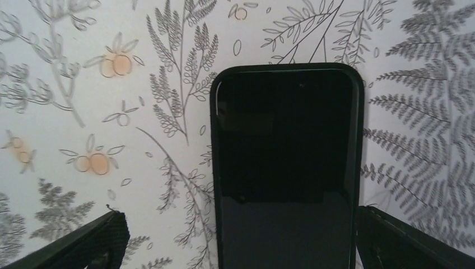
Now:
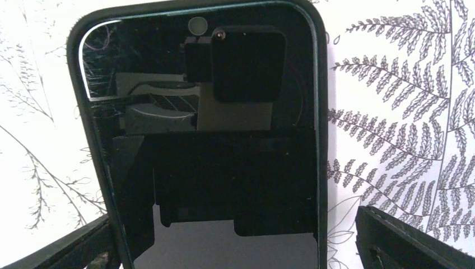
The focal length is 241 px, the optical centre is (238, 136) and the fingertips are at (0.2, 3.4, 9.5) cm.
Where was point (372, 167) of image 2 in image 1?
[398, 169]
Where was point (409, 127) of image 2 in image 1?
[423, 141]
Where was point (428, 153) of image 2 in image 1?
[438, 159]
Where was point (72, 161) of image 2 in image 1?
[194, 163]
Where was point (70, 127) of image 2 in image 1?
[197, 141]
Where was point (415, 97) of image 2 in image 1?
[426, 121]
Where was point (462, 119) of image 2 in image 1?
[460, 136]
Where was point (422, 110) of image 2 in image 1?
[431, 129]
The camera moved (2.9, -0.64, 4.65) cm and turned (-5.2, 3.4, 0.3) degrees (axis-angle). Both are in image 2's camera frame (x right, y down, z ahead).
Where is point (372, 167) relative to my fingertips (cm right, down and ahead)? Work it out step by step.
Match in image 1: (398, 169)
Lens distortion: small
Without the rotation = (398, 169) rotated by (5.2, -3.4, -0.3) degrees = (377, 145)
Parallax in y = 145 - 167 = -22 px
Pixels from centre = 145 - 136 = 9 px
Depth = (focal length * move down - pixels from centre * move ahead) / parallax = (241 * (-0.64) - 9 * 4.65) / (-22) = (-154.24 - 41.85) / (-22) = -196.09 / (-22) = 8.9 cm
Right of the camera = (x - centre x) * depth / focal length = (372 - 238) * 8.9 / 241 = 4.9 cm
Down from the camera = (y - centre y) * depth / focal length = (167 - 136) * 8.9 / 241 = 1.1 cm
Offset = (right, down, depth) - fingertips = (4.9, 1.1, 8.9) - (0.2, 3.4, 9.5) = (4.7, -2.3, -0.6) cm
Between the fingers? no
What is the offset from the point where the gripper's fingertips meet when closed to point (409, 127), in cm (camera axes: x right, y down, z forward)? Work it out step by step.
Match in image 1: (423, 141)
Lens distortion: small
Without the rotation = (423, 141) rotated by (5.2, -3.4, -0.3) degrees = (402, 118)
Parallax in y = 118 - 127 = -9 px, too small to triangulate
Estimated depth ≈ 9.0 cm
Right of the camera = (x - centre x) * depth / focal length = (409 - 238) * 9.0 / 241 = 6.4 cm
Down from the camera = (y - centre y) * depth / focal length = (127 - 136) * 9.0 / 241 = -0.3 cm
Offset = (right, down, depth) - fingertips = (6.4, -0.3, 9.0) - (0.2, 3.4, 9.5) = (6.2, -3.7, -0.5) cm
Between the fingers? no
